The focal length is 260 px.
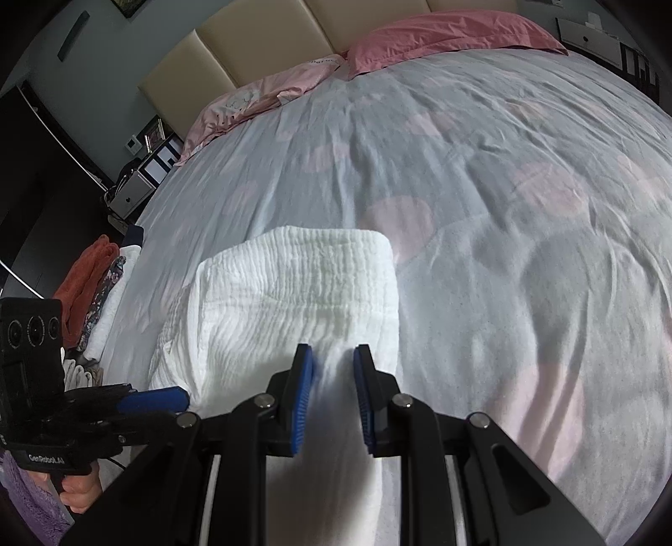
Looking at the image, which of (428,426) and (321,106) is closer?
(428,426)

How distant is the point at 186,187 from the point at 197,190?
0.400 feet

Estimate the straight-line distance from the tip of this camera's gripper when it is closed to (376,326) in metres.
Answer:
0.027

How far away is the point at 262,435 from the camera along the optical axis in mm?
65

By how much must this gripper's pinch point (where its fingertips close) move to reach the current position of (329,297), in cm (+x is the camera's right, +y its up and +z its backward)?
(-0.3, 2.8, -2.1)

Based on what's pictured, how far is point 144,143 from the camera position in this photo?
3.684 ft

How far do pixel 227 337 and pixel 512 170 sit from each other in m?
0.273

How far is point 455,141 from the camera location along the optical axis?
0.226m

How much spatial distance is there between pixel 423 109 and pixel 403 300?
0.977ft

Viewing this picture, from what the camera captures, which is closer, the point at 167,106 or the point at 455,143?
the point at 455,143

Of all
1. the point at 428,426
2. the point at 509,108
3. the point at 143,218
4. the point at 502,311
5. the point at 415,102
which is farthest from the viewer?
the point at 143,218

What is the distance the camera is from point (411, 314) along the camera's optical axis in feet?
0.512

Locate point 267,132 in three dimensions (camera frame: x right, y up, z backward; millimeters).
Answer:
(-151, 349, -510)

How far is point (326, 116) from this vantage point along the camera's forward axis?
0.406 metres

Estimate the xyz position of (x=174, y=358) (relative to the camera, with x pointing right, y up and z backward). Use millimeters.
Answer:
(-124, -60, -168)

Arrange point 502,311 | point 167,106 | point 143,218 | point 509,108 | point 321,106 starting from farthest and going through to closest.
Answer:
point 167,106
point 143,218
point 321,106
point 509,108
point 502,311

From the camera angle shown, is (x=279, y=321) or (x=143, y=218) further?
(x=143, y=218)

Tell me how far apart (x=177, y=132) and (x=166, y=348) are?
143.2 centimetres

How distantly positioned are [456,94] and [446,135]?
0.146 m

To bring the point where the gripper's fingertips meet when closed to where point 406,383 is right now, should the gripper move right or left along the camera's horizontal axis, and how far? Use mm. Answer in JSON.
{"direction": "right", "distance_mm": 41}

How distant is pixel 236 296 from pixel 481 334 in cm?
16.4

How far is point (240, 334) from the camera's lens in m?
0.162

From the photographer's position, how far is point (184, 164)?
32.69 inches

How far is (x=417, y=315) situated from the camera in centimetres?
15.4

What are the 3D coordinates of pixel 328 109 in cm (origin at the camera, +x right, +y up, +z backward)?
(-0.8, 34.7, -43.2)

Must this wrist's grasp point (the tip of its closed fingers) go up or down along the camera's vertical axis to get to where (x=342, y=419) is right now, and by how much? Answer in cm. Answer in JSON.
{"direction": "down", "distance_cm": 2.6}

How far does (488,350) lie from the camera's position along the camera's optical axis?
12.2cm
